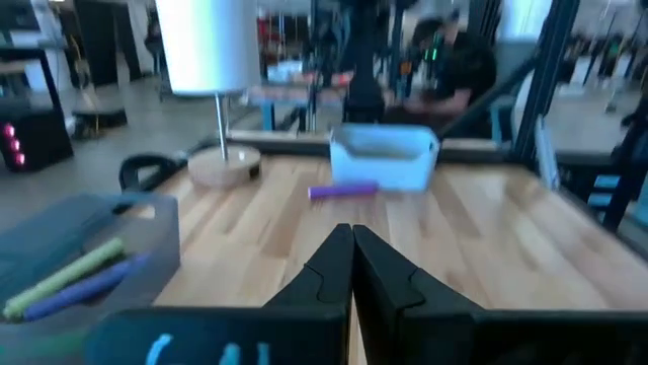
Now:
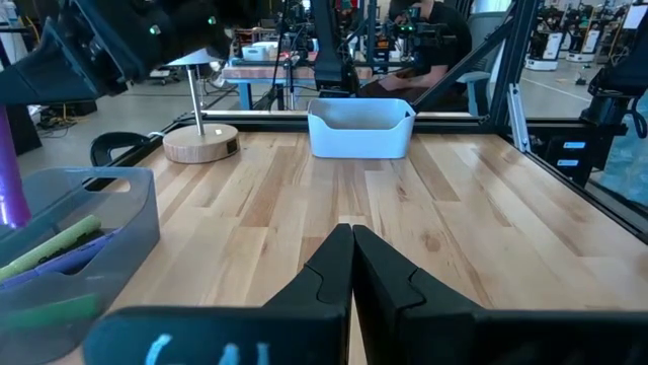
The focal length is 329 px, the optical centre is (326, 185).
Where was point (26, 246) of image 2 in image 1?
[55, 267]
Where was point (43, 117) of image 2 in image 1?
[77, 128]
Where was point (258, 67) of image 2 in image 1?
[282, 88]
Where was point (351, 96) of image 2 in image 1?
[375, 122]
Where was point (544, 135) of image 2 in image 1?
[575, 167]
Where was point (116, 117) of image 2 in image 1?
[145, 130]
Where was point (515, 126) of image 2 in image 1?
[543, 161]
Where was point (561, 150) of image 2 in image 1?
[592, 186]
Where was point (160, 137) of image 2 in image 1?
[185, 161]
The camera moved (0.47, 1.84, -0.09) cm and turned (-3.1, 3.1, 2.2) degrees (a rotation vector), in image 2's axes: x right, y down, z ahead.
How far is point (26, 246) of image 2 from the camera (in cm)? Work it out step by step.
Match in image 1: (55, 267)
Lens distortion: small
Corrected for the turn = (55, 267) rotated by (3.1, -3.1, -2.2) degrees = (31, 263)
Parallax in y = 263 − 246 = 17 px
Pixels from centre = 263 − 185 = 78 px
Depth = (focal length × move down − pixels from centre × move ahead) ÷ parallax = (329 × 1.84 − 78 × (-0.09)) ÷ 17 = (605.36 − (-7.02)) ÷ 17 = 612.38 ÷ 17 = 36.0 cm
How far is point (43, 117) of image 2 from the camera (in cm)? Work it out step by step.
Match in image 1: (77, 128)
Lens distortion: small
Corrected for the turn = (77, 128) rotated by (3.1, -3.1, -2.2) degrees = (42, 117)
Parallax in x = 42 − 43 = -1 px, too small to triangulate
Depth by eye ≈ 342.5 cm
